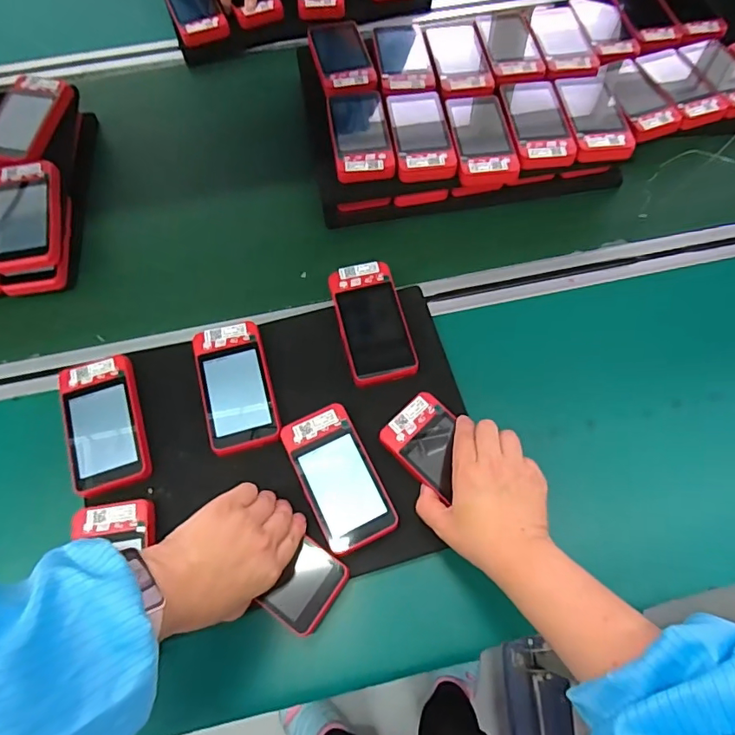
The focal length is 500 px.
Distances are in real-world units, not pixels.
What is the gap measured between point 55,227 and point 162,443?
24.8 cm

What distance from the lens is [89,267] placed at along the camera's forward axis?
1.766 feet

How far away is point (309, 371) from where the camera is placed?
51.1 cm

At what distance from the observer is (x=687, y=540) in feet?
1.395

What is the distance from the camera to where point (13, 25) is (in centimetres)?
67.7

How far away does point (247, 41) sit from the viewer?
2.180 feet

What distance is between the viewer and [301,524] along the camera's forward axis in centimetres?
40.6

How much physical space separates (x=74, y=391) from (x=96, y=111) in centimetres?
37.4

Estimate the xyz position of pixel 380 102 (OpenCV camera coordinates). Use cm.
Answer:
(1.4, -29.3, 55.8)

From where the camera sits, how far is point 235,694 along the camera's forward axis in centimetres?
40.3

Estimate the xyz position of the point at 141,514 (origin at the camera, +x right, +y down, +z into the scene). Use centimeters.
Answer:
(-18.7, 12.2, 41.8)

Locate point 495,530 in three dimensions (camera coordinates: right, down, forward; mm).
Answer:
(92, 118, 364)

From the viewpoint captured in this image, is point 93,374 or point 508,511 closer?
point 508,511

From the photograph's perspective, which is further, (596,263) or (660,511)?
(596,263)

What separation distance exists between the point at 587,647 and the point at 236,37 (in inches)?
29.93

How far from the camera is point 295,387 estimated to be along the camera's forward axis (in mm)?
508

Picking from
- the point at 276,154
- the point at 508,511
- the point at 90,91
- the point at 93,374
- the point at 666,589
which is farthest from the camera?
the point at 276,154

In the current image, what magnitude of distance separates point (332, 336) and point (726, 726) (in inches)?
15.60

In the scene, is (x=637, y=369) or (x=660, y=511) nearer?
(x=660, y=511)

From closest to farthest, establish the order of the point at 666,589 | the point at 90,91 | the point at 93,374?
1. the point at 666,589
2. the point at 93,374
3. the point at 90,91

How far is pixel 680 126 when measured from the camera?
0.581 m

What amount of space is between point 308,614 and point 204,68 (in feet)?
2.195
